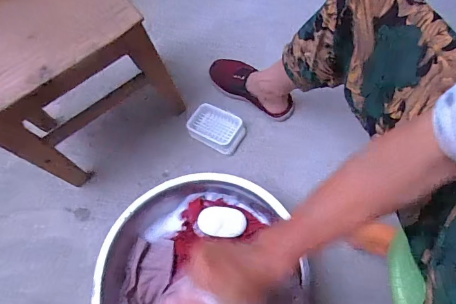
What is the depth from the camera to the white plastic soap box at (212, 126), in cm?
82.9
